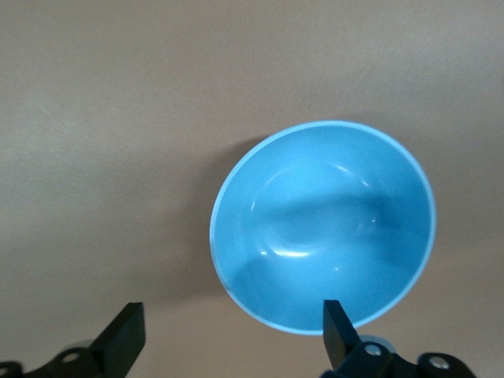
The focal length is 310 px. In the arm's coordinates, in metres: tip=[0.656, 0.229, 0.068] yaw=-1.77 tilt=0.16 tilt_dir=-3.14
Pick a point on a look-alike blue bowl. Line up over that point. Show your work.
Look-alike blue bowl: at (324, 213)
Spot straight below the gripper: (236, 286)
Offset right in the picture ≈ 0.066 m
Offset up in the picture ≈ 0.029 m
Picture right, in the arm's axes = (cos(yaw), sin(yaw)) = (cos(-1.77), sin(-1.77)) = (-0.198, -0.980)
Picture up, in the arm's axes = (-sin(yaw), cos(yaw)) = (0.980, -0.198)
Move = offset right × picture right + offset up × picture up = 0.066 × (-0.198, -0.980) + 0.029 × (0.980, -0.198) = (0.015, -0.070) m
Target = tip + move = (0.656, 0.229) + (0.015, -0.070) = (0.671, 0.159) m
Length of the move = √(0.015² + (-0.070)²) = 0.072 m
Lined up before the move (within 0.02 m)? 0.072 ≥ 0.02, so no
